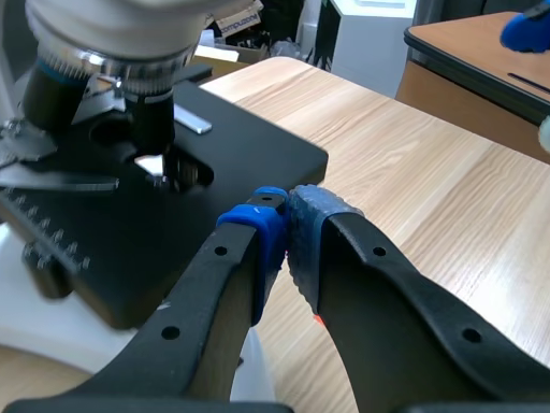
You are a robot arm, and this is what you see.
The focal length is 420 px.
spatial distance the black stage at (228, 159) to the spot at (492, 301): 12.5 inches
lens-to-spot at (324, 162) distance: 8.8 inches
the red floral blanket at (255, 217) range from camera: No red floral blanket in view
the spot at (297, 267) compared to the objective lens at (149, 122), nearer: The spot at (297, 267)
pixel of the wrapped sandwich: Not in this picture
